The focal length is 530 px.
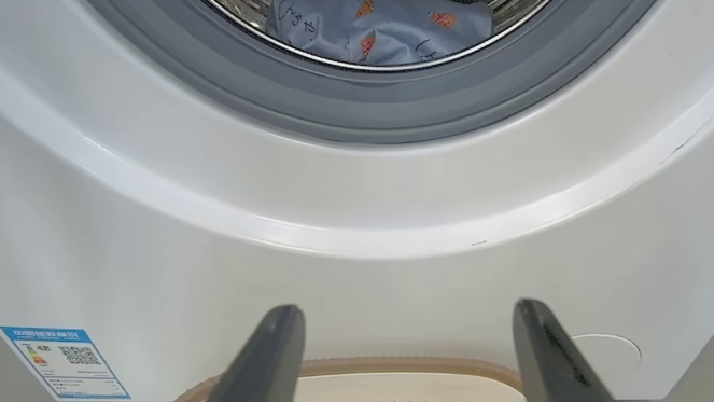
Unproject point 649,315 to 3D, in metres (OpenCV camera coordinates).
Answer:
(0.229, 0.090, 0.389)

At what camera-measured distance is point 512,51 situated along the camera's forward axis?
0.292m

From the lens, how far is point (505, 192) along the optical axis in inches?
13.12

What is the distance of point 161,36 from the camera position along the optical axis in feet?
0.925

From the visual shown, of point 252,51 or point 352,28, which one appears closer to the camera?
point 252,51

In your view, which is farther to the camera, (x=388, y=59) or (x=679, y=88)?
(x=388, y=59)

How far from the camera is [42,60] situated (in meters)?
0.290

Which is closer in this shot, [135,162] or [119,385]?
[135,162]

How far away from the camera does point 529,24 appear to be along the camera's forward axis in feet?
0.972

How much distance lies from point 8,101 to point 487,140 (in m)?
0.257

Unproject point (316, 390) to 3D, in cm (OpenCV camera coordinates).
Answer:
(-3.0, 14.1, 39.5)

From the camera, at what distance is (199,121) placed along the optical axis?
312mm

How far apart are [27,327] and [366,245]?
26.1 centimetres

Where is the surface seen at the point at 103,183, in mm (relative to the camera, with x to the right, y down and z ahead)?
(-142, -9, 320)

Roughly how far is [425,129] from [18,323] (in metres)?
0.330

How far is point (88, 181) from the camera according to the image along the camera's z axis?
0.320 m

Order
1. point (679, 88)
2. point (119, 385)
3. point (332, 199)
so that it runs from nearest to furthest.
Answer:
point (679, 88) < point (332, 199) < point (119, 385)

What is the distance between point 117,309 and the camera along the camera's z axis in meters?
0.397

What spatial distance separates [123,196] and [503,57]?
23.2 cm

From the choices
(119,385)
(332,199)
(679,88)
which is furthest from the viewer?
(119,385)

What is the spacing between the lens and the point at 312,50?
384mm

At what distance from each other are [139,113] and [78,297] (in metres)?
0.158

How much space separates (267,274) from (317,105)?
0.128 metres
